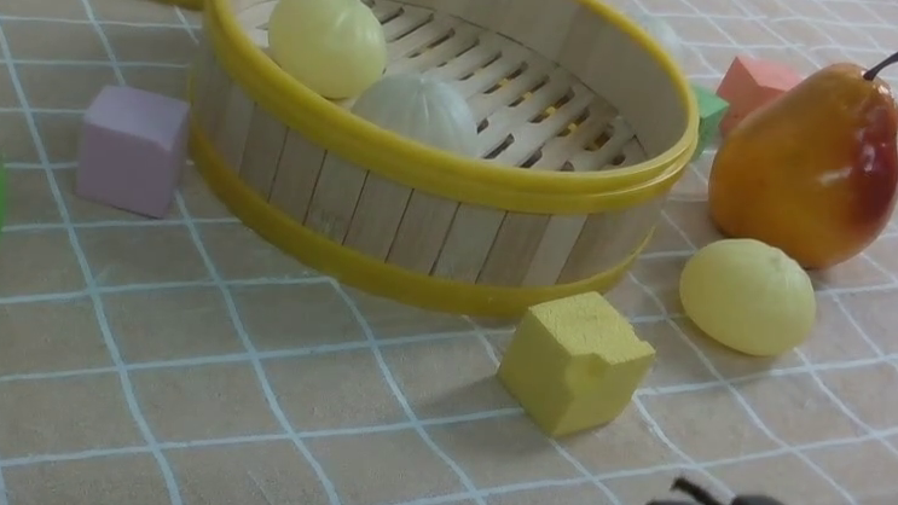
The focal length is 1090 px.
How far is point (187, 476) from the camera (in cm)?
33.8
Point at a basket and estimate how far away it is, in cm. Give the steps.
Pixel: (499, 232)
Edge pixels: (202, 44), (665, 198)
Apparent size = sqrt((665 - 202)**2 + (198 - 44)**2) = 488 px
Real size ~ 19.6 cm
Depth = focal length * real size / apparent size = 1090 * 19.6 / 488 = 43.8 cm
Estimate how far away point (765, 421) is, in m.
0.440
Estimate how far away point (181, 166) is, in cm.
43.8
